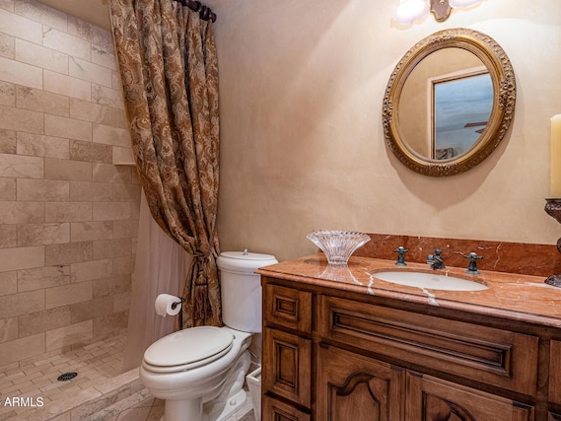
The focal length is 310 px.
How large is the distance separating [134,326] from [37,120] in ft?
5.46

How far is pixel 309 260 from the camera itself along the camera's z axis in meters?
1.50

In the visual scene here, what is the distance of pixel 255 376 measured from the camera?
1.72 m

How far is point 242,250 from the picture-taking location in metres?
2.11

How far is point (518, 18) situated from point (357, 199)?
3.18 ft

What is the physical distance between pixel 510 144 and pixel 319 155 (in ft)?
2.84

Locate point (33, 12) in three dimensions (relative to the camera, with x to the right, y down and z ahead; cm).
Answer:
(-178, -143, 230)

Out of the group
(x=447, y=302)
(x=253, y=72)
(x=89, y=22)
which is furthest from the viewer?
(x=89, y=22)

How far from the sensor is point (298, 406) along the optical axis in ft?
3.90

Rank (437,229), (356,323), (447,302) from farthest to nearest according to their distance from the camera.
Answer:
(437,229) → (356,323) → (447,302)

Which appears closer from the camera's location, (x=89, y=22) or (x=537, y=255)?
(x=537, y=255)

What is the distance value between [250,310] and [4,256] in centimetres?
182

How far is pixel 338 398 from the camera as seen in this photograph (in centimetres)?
110

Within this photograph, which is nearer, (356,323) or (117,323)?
(356,323)

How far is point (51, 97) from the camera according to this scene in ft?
7.89

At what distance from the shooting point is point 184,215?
6.60ft

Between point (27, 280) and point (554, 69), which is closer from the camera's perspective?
point (554, 69)

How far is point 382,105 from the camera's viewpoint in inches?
59.4

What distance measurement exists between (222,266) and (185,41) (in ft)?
4.84

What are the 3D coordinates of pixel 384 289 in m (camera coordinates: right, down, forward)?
(0.33, 0.25, 0.99)

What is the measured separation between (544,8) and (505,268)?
1002 millimetres

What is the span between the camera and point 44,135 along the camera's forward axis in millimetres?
2375

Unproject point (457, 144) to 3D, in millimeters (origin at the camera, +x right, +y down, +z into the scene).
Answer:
(763, -284, 1321)
